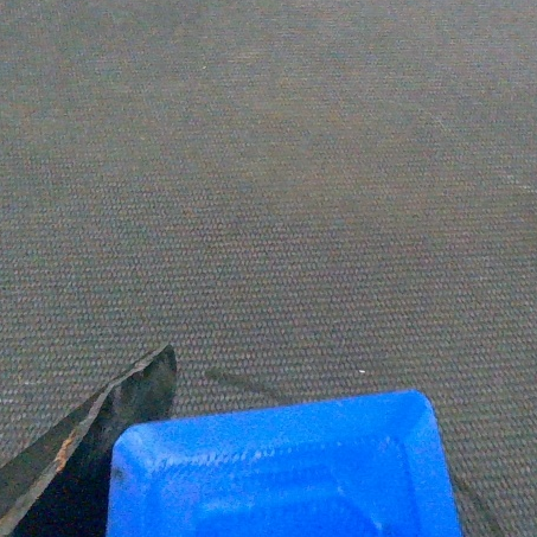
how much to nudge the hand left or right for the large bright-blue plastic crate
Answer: Left by 7 millimeters.
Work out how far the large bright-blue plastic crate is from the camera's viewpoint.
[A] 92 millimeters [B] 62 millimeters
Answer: [B]
